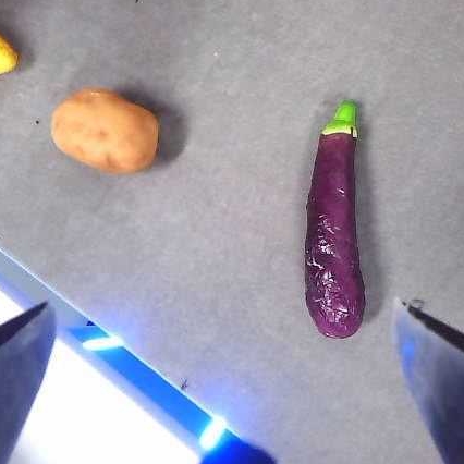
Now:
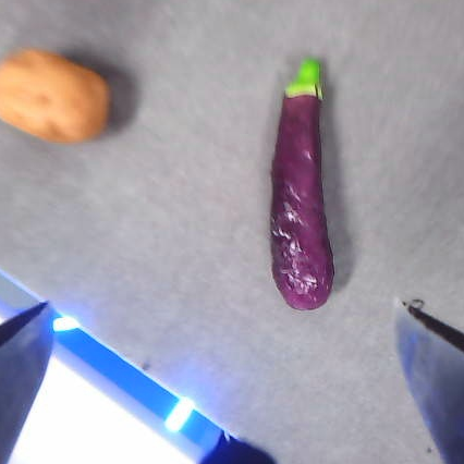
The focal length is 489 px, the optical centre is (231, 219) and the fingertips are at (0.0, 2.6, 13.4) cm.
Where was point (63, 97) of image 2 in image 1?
[119, 132]
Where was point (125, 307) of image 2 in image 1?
[167, 328]
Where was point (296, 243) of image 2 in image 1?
[329, 274]
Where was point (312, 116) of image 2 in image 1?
[346, 153]
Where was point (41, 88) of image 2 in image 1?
[100, 124]
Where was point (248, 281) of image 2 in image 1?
[283, 308]
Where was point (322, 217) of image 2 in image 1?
[355, 250]
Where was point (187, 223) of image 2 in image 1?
[227, 251]
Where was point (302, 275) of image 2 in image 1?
[334, 305]
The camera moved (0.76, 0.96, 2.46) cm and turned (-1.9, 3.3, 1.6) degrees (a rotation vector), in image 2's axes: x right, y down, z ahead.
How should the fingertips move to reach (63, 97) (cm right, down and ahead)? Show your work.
In image 1: (119, 132)
Lens distortion: small
Corrected for the turn = (119, 132) rotated by (1.9, -3.3, -1.6) degrees = (85, 117)
Parallax in x = 85 - 63 = 22 px
Pixels from centre = 85 - 231 = -146 px
Depth = (focal length * move right - pixels from centre * move ahead) / parallax = (489 * 0.76 - (-146) * 2.46) / 22 = (371.64 - (-359.16)) / 22 = 730.8 / 22 = 33.2 cm
Right of the camera = (x - centre x) * depth / focal length = (63 - 231) * 33.2 / 489 = -11.4 cm
Down from the camera = (y - centre y) * depth / focal length = (97 - 219) * 33.2 / 489 = -8.3 cm
From the fingertips = (right, down, depth) - fingertips = (-11.4, -8.3, 33.2) - (0.0, 2.6, 13.4) = (-11.4, -10.9, 19.8) cm
Would closing now pinch that exact spot? no
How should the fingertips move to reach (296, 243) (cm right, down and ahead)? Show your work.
In image 1: (329, 274)
Lens distortion: small, but there's too little parallax to triangulate reliably
Depth by eye ≈ 31.7 cm
Right of the camera = (x - centre x) * depth / focal length = (296 - 231) * 31.7 / 489 = 4.2 cm
Down from the camera = (y - centre y) * depth / focal length = (243 - 219) * 31.7 / 489 = 1.6 cm
From the fingertips = (right, down, depth) - fingertips = (4.2, 1.6, 31.7) - (0.0, 2.6, 13.4) = (4.2, -1.0, 18.3) cm
Would closing now pinch that exact spot? no
